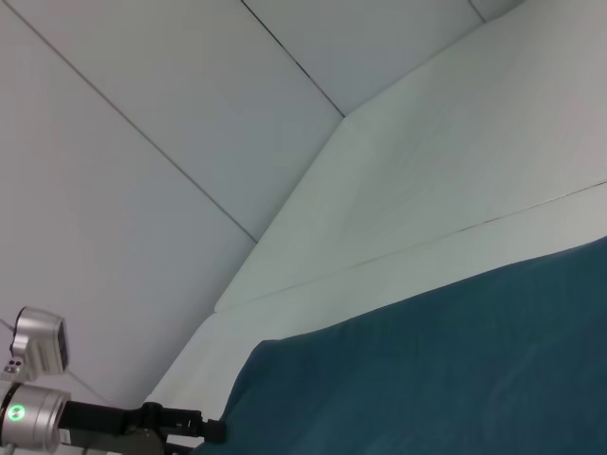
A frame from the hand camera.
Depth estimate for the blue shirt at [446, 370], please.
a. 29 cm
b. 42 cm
b
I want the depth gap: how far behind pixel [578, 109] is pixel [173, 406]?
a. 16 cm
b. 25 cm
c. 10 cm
b
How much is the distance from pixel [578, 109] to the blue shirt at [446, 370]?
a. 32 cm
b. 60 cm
a
